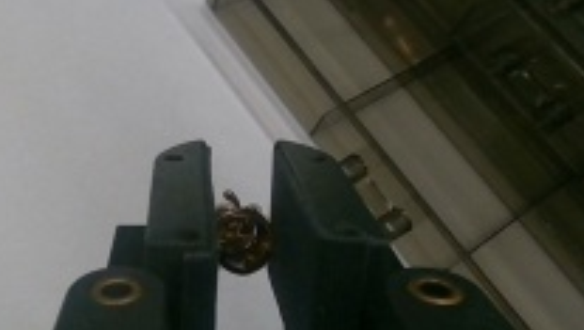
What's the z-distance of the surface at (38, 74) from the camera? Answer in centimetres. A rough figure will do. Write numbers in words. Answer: Twenty-three centimetres.
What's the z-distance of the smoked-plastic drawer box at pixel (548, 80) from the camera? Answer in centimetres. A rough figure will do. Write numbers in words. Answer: Twenty-three centimetres.
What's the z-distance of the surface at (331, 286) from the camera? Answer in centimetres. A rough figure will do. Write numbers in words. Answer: Eight centimetres.
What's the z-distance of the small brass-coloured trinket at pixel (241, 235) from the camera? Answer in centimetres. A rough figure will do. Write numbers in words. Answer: Nine centimetres.
